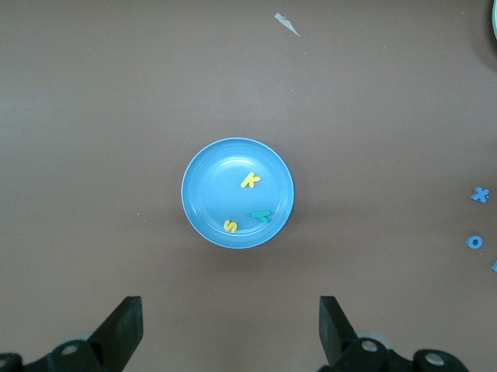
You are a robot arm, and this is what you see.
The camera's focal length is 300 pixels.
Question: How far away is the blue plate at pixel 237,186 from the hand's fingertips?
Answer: I estimate 0.386 meters.

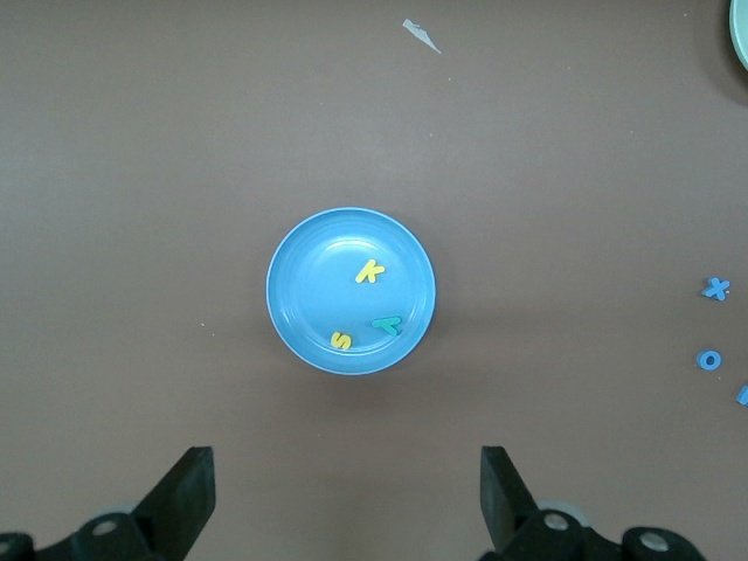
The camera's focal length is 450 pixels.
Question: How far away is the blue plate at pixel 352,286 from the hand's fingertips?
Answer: I estimate 0.386 meters.

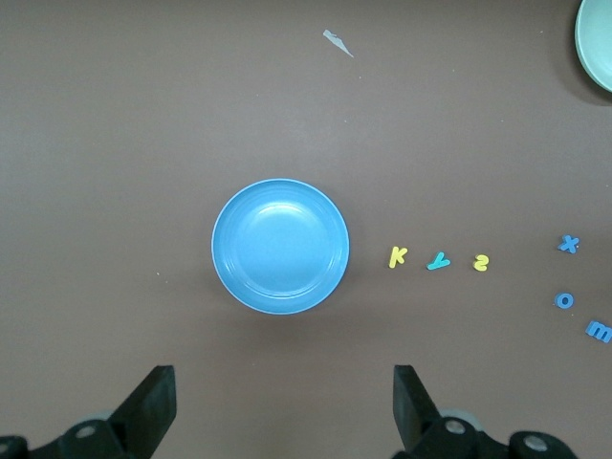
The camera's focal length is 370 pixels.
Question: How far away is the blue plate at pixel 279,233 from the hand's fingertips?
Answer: I estimate 0.391 meters.

